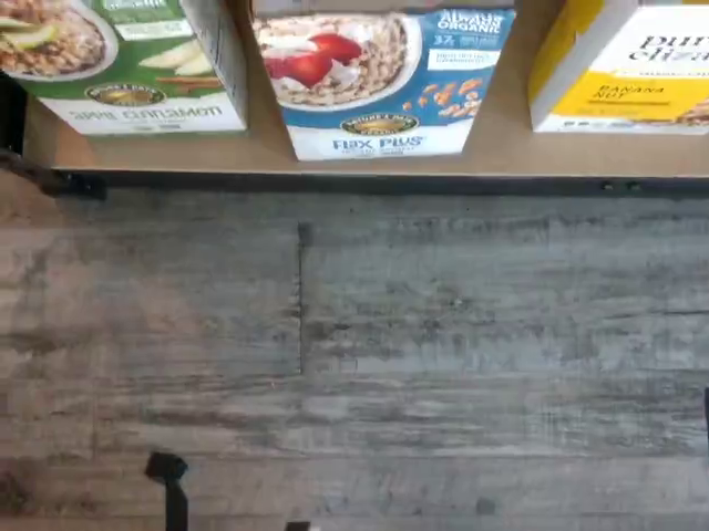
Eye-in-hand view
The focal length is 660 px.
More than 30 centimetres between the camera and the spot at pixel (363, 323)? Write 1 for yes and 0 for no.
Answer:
1
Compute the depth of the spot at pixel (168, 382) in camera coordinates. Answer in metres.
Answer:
0.576 metres.
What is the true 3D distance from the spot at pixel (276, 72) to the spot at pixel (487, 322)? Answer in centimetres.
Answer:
30.4 centimetres.
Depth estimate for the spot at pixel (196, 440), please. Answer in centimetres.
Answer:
57.2 centimetres.
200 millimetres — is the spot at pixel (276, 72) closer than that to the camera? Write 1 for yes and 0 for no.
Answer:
0
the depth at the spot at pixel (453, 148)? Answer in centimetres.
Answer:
48.9 centimetres.
